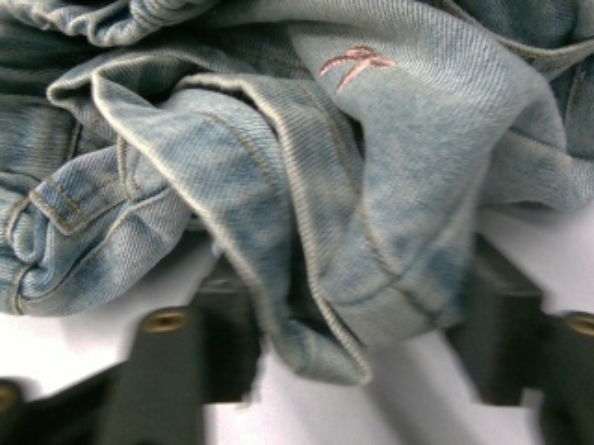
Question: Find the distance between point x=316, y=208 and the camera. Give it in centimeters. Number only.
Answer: 8

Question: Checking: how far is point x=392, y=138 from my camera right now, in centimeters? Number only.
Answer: 7

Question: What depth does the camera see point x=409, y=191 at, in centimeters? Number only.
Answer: 7

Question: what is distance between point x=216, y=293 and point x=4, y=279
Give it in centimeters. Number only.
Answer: 7

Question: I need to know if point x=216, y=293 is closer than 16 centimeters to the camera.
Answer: Yep.

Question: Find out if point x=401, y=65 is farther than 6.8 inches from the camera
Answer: Nope.

